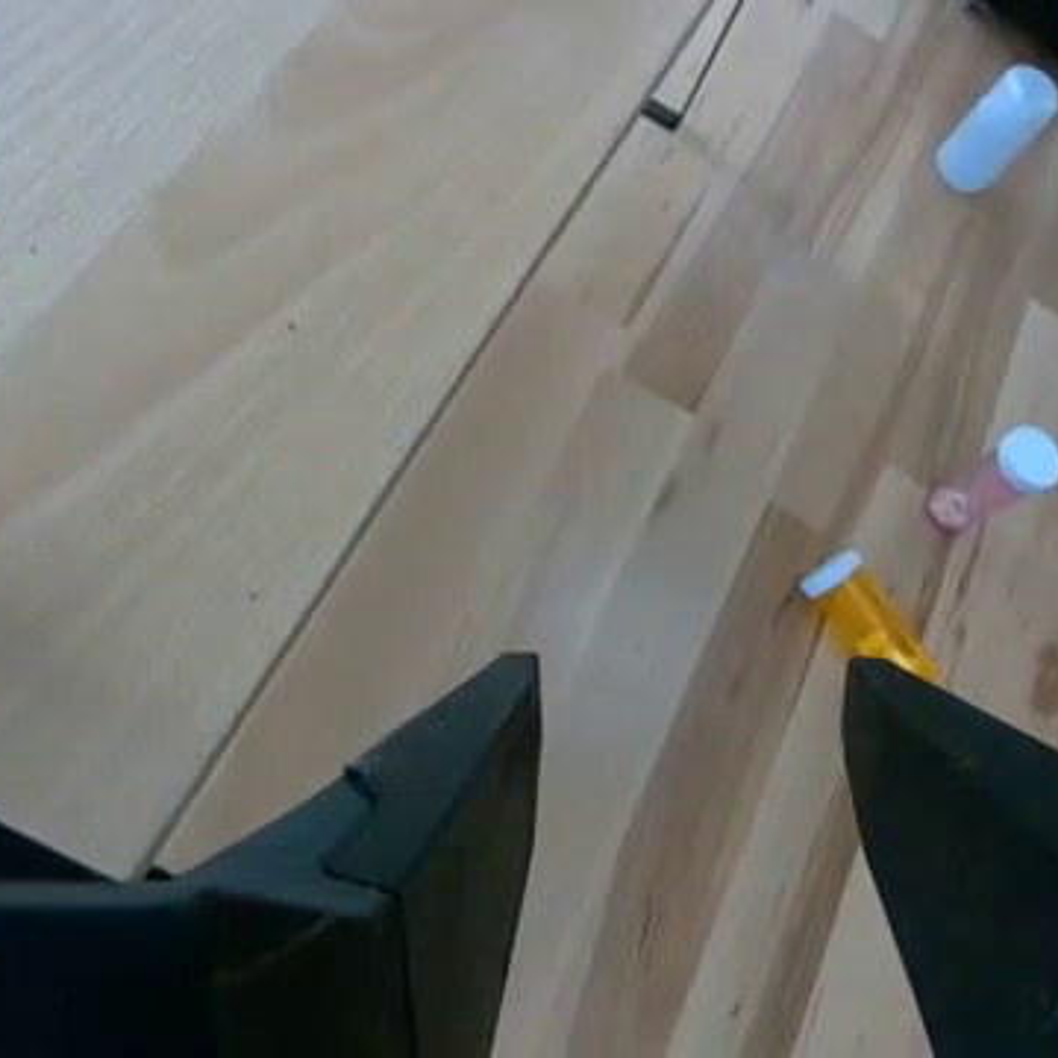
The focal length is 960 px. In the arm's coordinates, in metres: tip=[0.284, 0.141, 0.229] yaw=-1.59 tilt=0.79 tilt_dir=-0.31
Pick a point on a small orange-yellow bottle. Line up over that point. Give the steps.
Small orange-yellow bottle: at (868, 630)
Spot straight below the gripper: (456, 857)
Offset right in the picture ≈ 0.161 m
Offset up in the picture ≈ 0.092 m
Picture right, in the arm's axes = (cos(yaw), sin(yaw)) = (cos(-1.59), sin(-1.59)) = (-0.019, -1.000)
Picture up, in the arm's axes = (-sin(yaw), cos(yaw)) = (1.000, -0.019)
Move = offset right · picture right + offset up · picture up = 0.161 · (-0.019, -1.000) + 0.092 · (1.000, -0.019) = (0.089, -0.163) m
Target = tip + move = (0.284, 0.141) + (0.089, -0.163) = (0.373, -0.022) m
Length of the move = √(0.089² + (-0.163)²) = 0.186 m
Lined up before moving (within 0.02 m)? 0.186 ≥ 0.02, so no
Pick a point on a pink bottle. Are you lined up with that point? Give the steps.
Pink bottle: at (1018, 471)
Spot straight below the gripper: (456, 857)
Offset right in the picture ≈ 0.205 m
Offset up in the picture ≈ 0.146 m
Picture right, in the arm's axes = (cos(yaw), sin(yaw)) = (cos(-1.59), sin(-1.59)) = (-0.019, -1.000)
Picture up, in the arm's axes = (-sin(yaw), cos(yaw)) = (1.000, -0.019)
Move = offset right · picture right + offset up · picture up = 0.205 · (-0.019, -1.000) + 0.146 · (1.000, -0.019) = (0.142, -0.208) m
Target = tip + move = (0.284, 0.141) + (0.142, -0.208) = (0.426, -0.067) m
Length of the move = √(0.142² + (-0.208)²) = 0.252 m
Lined up (within 0.02 m)? 0.252 ≥ 0.02, so no
